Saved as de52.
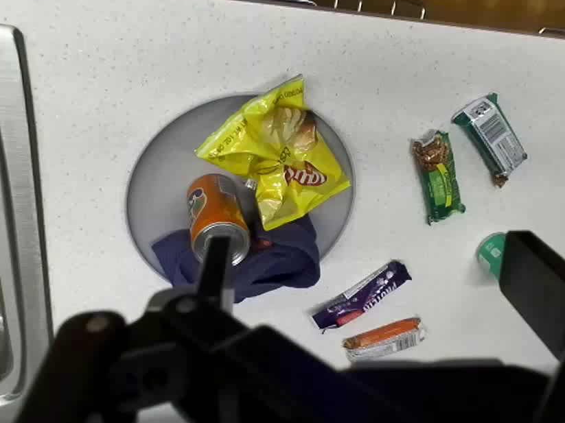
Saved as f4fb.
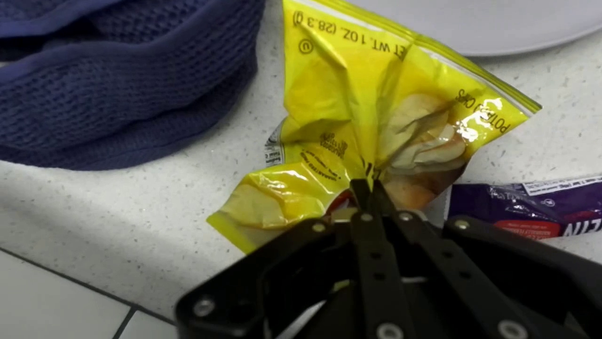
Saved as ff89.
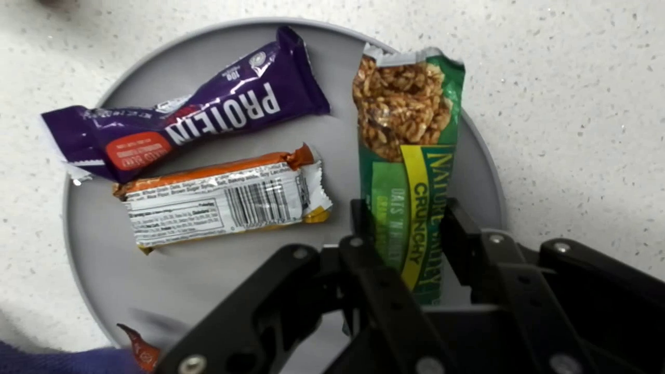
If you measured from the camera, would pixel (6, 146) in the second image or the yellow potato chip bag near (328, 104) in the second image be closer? The yellow potato chip bag near (328, 104) in the second image.
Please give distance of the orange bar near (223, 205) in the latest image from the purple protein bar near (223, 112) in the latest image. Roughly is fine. 0.05 m.
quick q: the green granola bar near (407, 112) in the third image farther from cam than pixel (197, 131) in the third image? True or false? False.
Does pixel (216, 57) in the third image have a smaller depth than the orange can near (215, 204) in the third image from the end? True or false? True.
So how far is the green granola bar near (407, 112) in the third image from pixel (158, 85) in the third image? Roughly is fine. 0.14 m.
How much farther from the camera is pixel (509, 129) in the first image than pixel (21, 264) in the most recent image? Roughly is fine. 0.35 m.
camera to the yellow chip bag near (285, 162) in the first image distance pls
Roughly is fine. 0.51 m.
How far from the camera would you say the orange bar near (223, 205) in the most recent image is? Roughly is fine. 0.21 m.
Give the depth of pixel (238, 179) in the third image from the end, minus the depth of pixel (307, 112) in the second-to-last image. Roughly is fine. 0.41 m.
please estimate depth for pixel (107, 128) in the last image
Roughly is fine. 0.19 m.
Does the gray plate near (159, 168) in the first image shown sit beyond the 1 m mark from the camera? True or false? False.
